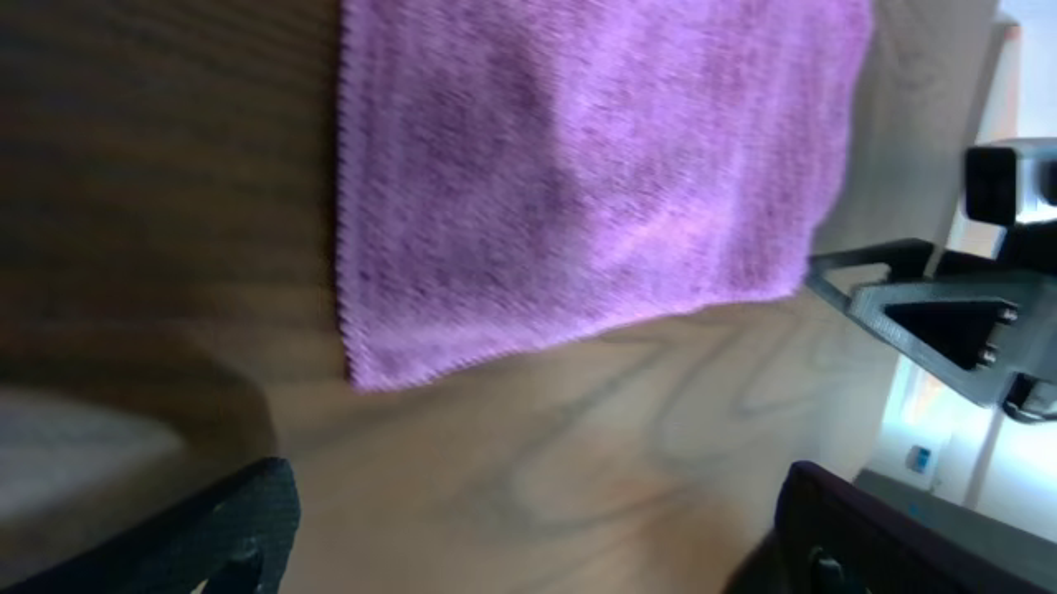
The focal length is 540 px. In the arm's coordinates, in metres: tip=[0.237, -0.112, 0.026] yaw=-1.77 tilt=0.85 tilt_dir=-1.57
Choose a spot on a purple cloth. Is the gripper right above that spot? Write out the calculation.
Purple cloth: pixel (592, 142)
Where the gripper would land: (390, 407)
Gap right in the picture ≈ 0.067 m
Gap up in the picture ≈ 0.056 m
Picture right, in the arm's axes = (cos(yaw), sin(yaw)) = (cos(-1.77), sin(-1.77)) = (-0.198, -0.980)
Picture up, in the arm's axes = (-sin(yaw), cos(yaw)) = (0.980, -0.198)
Move = gap right × picture right + gap up × picture up = 0.067 × (-0.198, -0.980) + 0.056 × (0.980, -0.198) = (0.042, -0.077) m
New position = tip + move = (0.237, -0.112) + (0.042, -0.077) = (0.279, -0.189) m
Distance to move = √(0.042² + (-0.077)²) = 0.088 m
Lined up (within 0.02 m)? 0.088 ≥ 0.02, so no
